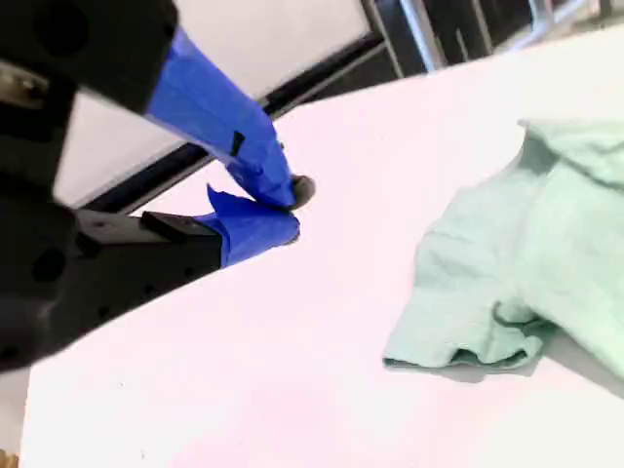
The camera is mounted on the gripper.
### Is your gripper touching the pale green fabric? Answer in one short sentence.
No, the gripper is not touching the fabric.

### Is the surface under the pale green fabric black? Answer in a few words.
No, it's whitish.

### Report the point-to-point distance between the spot seen at (546,243) and the point at (608,146).
Approximately 52 millimetres

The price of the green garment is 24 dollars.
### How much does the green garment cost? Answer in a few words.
24 dollars

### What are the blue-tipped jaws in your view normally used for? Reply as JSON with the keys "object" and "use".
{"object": "blue-tipped jaws", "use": "gripping and picking up objects"}

